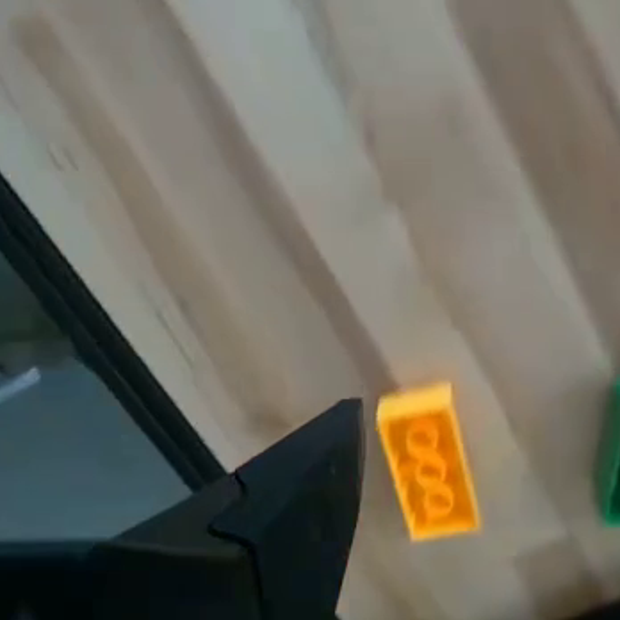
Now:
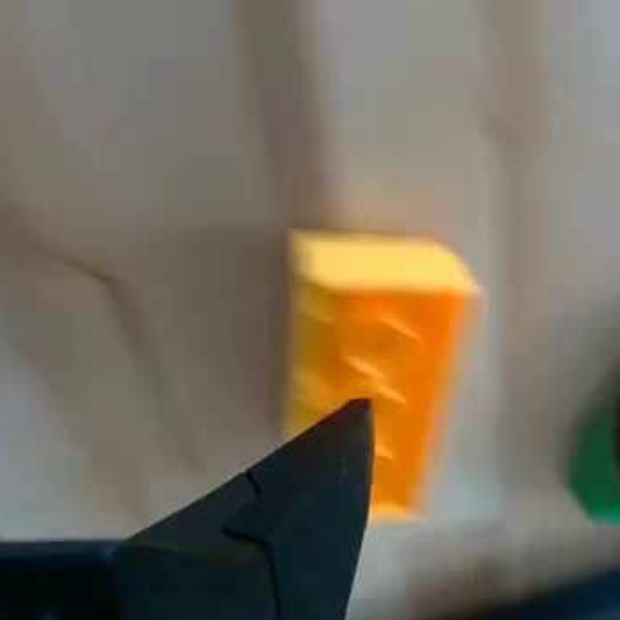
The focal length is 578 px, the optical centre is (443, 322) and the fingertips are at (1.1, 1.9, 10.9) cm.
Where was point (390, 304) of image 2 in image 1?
[424, 421]
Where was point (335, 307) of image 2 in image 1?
[397, 430]
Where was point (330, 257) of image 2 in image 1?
[391, 405]
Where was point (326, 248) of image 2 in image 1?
[390, 401]
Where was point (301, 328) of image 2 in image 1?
[383, 440]
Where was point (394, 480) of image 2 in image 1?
[456, 509]
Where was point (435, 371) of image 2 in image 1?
[455, 448]
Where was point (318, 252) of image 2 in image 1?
[386, 403]
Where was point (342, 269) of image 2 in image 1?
[396, 409]
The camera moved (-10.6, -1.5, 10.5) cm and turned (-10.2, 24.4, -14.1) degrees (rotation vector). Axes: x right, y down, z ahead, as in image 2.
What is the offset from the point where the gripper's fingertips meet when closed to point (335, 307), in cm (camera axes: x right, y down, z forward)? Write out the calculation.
In image 1: (397, 430)
Lens distortion: small
With the camera's turn undone = (397, 430) rotated by (10.2, -24.4, 14.1) degrees = (112, 284)
Shift in x = 112 - 335 = -223 px
Pixels from centre = 112 - 443 = -331 px
Depth = (focal length · move right - pixels from centre · move ahead) / shift = (578 · (-10.6) - (-331) · 10.5) / (-223) = (-6126.8 - (-3475.5)) / (-223) = -2651.3 / (-223) = 11.9 cm
Right of the camera = (x - centre x) · depth / focal length = (335 - 443) · 11.9 / 578 = -2.2 cm
Down from the camera = (y - centre y) · depth / focal length = (307 - 322) · 11.9 / 578 = -0.3 cm
From the fingertips = (right, down, depth) - fingertips = (-2.2, -0.3, 11.9) - (1.1, 1.9, 10.9) = (-3.3, -2.2, 1.0) cm
Would closing now pinch that exact spot? no
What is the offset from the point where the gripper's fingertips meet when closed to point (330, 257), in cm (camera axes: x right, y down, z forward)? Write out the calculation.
In image 1: (391, 405)
Lens distortion: small
With the camera's turn undone = (391, 405) rotated by (10.2, -24.4, 14.1) degrees = (110, 255)
Shift in x = 110 - 330 = -220 px
Pixels from centre = 110 - 443 = -333 px
Depth = (focal length · move right - pixels from centre · move ahead) / shift = (578 · (-10.6) - (-333) · 10.5) / (-220) = (-6126.8 - (-3496.5)) / (-220) = -2630.3 / (-220) = 12.0 cm
Right of the camera = (x - centre x) · depth / focal length = (330 - 443) · 12.0 / 578 = -2.3 cm
Down from the camera = (y - centre y) · depth / focal length = (257 - 322) · 12.0 / 578 = -1.3 cm
From the fingertips = (right, down, depth) - fingertips = (-2.3, -1.3, 12.0) - (1.1, 1.9, 10.9) = (-3.4, -3.2, 1.1) cm
Would closing now pinch that exact spot? no
